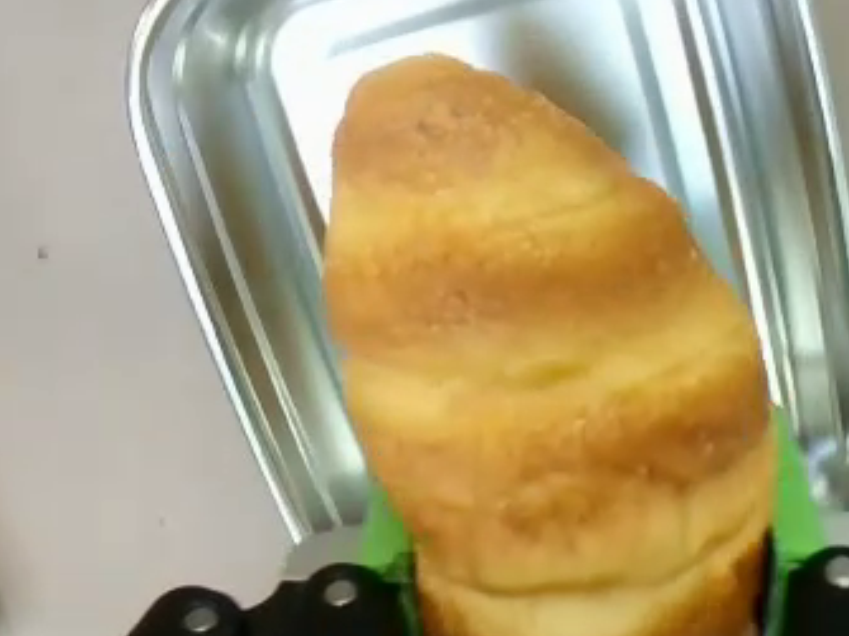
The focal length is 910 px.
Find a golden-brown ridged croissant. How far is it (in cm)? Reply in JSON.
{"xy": [543, 388], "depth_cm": 10.2}
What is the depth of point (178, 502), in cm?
24.4
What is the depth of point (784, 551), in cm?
10.9
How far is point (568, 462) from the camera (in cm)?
10.1
